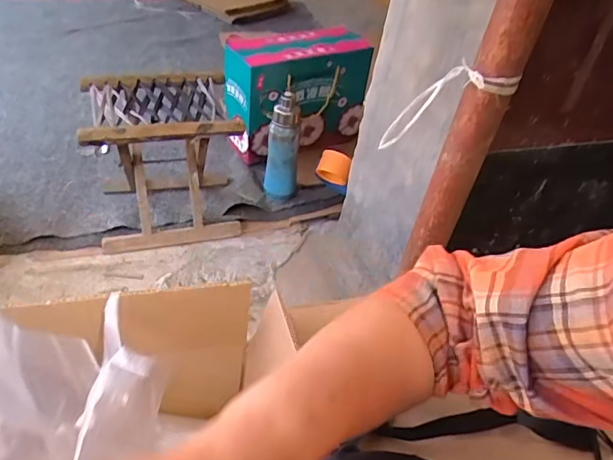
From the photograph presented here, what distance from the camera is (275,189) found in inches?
43.62

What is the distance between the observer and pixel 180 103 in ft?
3.02

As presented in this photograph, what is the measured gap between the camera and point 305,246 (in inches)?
41.25

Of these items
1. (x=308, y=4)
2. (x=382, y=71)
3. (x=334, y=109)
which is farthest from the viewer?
(x=308, y=4)

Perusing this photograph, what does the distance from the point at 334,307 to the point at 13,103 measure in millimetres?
1183

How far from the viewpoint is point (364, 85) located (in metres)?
1.26

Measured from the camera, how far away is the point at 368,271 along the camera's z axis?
89.4 cm

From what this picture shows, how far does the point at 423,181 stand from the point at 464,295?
1.436ft

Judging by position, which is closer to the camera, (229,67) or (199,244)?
(199,244)

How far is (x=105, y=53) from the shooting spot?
1.61 m

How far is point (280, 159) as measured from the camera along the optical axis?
1.07m

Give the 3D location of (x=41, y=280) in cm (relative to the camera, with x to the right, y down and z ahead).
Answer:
(-50.1, 9.5, 91.5)

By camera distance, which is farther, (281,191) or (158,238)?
(281,191)

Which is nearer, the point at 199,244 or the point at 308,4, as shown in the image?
the point at 199,244

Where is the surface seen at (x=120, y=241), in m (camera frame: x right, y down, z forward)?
(-0.374, 0.024, 0.981)

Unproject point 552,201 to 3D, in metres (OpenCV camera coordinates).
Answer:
(0.342, -0.041, 0.717)

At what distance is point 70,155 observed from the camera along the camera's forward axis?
1.14 m

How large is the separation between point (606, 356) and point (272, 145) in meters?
0.87

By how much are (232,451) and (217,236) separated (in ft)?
2.79

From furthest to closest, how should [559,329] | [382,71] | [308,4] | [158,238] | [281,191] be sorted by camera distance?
[308,4], [281,191], [158,238], [382,71], [559,329]

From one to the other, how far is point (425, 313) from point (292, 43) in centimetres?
100.4

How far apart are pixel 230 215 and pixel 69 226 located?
32.9 centimetres

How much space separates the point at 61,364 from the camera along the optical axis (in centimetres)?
40.6
